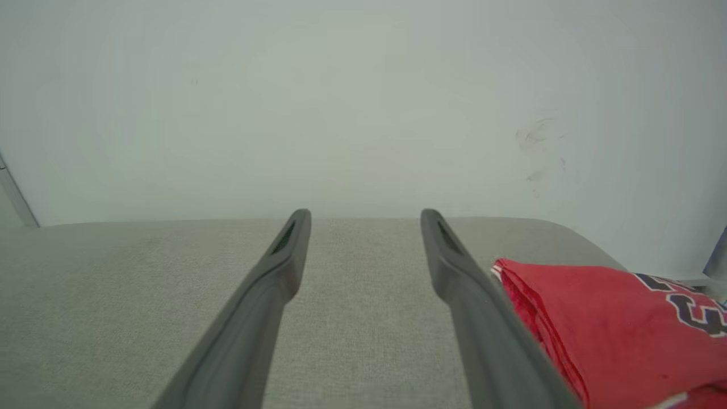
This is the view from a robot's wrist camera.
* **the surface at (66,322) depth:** 27.7 cm.
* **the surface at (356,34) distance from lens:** 54.2 cm.
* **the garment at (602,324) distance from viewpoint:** 22.8 cm.
